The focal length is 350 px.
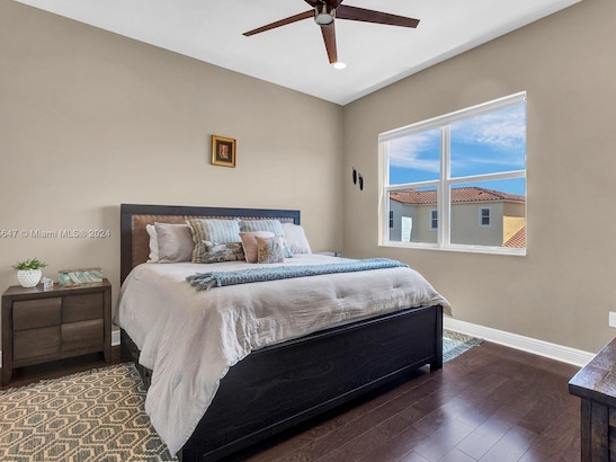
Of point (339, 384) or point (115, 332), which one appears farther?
point (115, 332)

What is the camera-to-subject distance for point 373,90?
439cm

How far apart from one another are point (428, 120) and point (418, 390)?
8.96 ft

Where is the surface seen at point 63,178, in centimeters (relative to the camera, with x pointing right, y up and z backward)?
(-202, 43, -307)

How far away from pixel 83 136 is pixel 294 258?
2082mm

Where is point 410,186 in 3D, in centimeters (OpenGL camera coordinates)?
(120, 52, -407)

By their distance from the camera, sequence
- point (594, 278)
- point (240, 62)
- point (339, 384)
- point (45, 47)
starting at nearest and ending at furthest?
1. point (339, 384)
2. point (594, 278)
3. point (45, 47)
4. point (240, 62)

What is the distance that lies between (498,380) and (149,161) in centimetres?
346

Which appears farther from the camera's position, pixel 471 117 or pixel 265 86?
pixel 265 86

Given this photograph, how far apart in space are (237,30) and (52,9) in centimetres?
144

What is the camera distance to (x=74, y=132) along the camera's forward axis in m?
3.10

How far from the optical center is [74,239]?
10.2 ft

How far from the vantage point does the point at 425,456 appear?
169 cm

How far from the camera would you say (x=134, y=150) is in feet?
11.0

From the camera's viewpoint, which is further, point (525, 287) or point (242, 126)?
point (242, 126)

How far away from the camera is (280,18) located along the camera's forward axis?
9.74 ft

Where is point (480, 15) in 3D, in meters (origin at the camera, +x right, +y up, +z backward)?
(1.39, 1.74, -2.80)

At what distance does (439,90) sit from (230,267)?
277cm

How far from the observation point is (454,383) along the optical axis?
7.87ft

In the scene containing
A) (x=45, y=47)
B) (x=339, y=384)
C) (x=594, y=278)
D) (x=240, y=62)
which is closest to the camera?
(x=339, y=384)

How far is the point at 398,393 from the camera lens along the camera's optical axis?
7.50ft

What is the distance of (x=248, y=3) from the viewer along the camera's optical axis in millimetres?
2759

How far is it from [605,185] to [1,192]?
4.51 m
